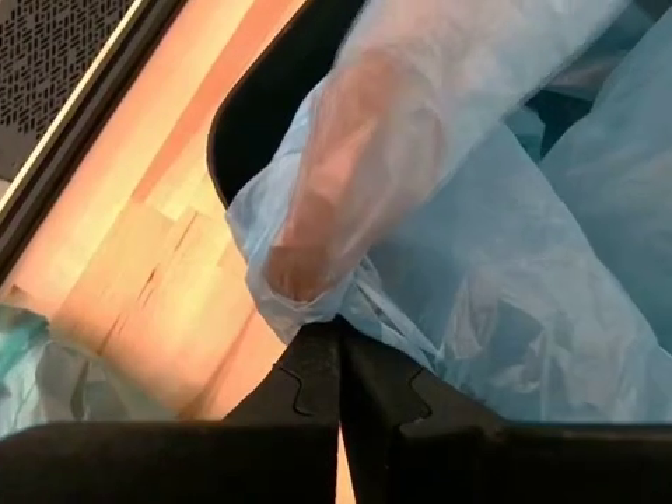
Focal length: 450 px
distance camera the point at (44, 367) 25.2 cm.
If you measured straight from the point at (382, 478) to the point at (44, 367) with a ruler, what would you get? 25.9 cm.
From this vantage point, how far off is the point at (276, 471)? 3.5 cm.
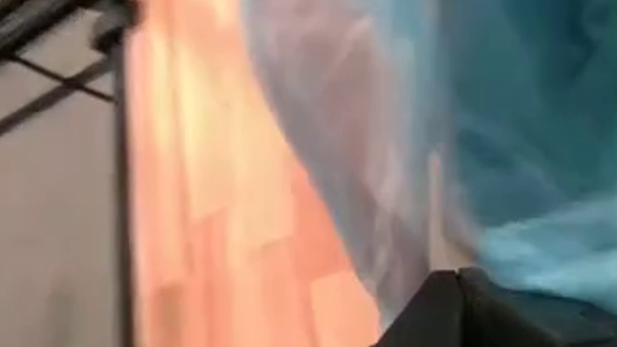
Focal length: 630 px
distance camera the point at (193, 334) 41.9 cm.
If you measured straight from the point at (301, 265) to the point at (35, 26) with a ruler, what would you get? 41.9 cm.
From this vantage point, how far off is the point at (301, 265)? 38.8 cm.
